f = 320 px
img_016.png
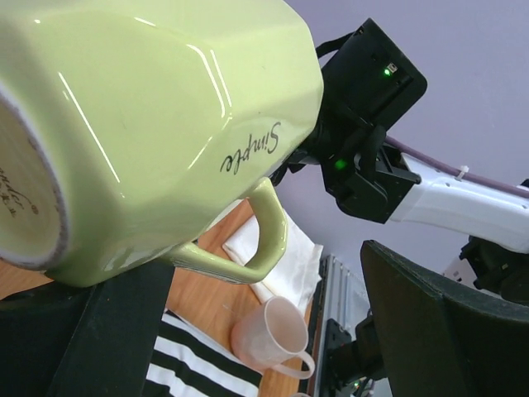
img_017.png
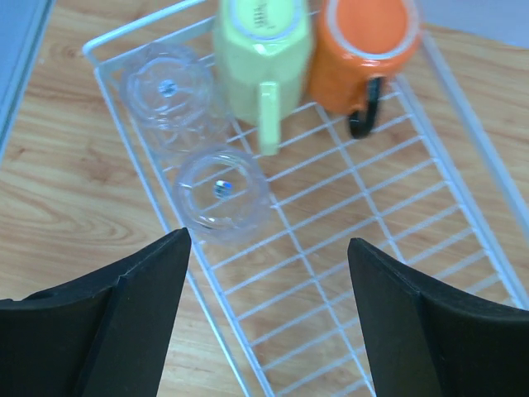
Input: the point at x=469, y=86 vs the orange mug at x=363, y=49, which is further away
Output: The point at x=469, y=86.
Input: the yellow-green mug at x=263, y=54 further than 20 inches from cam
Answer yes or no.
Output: No.
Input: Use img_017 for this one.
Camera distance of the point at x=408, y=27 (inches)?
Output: About 9.7 inches.
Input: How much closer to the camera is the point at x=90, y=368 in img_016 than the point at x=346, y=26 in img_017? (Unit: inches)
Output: 6.5 inches.
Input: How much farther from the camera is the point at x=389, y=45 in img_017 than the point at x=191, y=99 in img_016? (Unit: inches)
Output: 6.9 inches.
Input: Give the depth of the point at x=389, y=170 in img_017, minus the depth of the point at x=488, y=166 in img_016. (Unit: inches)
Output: -11.5 inches.
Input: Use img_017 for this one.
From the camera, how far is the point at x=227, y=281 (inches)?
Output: About 13.7 inches.
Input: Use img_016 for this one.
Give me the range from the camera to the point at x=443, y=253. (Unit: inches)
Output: About 31.8 inches.
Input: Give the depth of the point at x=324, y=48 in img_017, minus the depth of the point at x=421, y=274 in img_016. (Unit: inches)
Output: 6.1 inches.
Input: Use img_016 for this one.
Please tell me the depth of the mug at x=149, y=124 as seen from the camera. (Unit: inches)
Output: About 2.4 inches.
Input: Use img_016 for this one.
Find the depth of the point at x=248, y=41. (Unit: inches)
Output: About 3.5 inches.
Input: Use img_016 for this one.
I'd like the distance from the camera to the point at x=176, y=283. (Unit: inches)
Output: About 19.5 inches.
